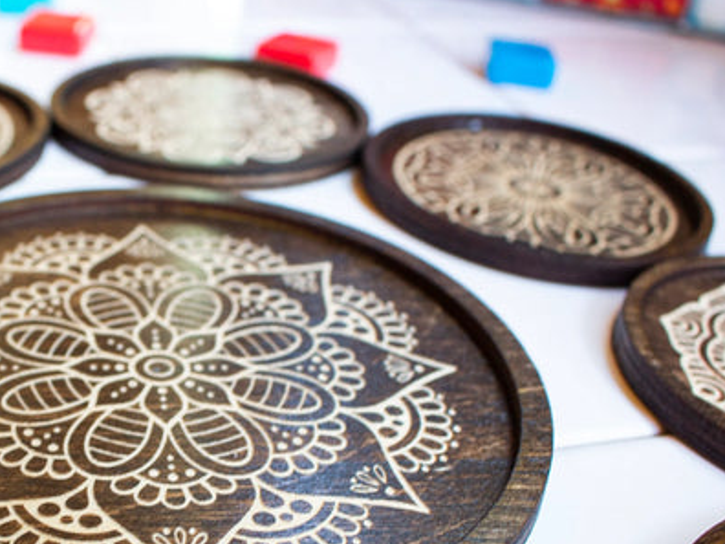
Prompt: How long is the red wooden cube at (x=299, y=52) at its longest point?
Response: About 2.0 cm, I think.

